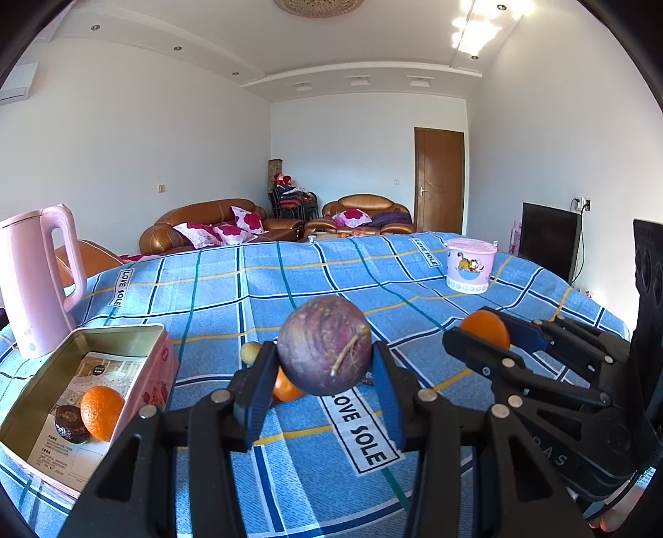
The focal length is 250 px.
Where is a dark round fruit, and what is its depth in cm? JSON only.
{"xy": [323, 346], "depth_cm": 10.1}
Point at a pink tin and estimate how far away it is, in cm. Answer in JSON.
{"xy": [470, 256], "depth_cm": 37.8}
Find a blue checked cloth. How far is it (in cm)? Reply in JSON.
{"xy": [215, 299], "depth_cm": 36.6}
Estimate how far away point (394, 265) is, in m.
0.489
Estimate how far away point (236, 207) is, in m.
3.120
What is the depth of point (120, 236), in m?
1.816
